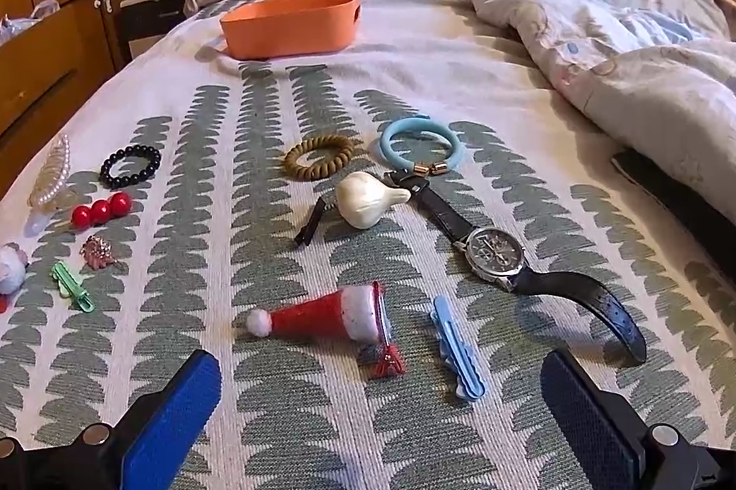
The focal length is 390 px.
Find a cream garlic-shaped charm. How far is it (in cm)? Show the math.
Position in the image: (365, 198)
Edge pixels: (352, 173), (382, 213)
Size in pixels = sqrt((382 - 352)**2 + (213 - 173)**2) = 50 px
Physical size ~ 2.9 cm
Depth = focal length * physical size / size in pixels = 390 * 2.9 / 50 = 22.6 cm
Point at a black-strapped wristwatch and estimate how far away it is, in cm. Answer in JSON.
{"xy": [495, 255], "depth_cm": 22.9}
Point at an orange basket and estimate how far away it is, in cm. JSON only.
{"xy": [298, 24], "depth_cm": 44.6}
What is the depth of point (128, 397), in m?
0.164
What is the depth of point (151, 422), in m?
0.069
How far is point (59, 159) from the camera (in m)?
0.261
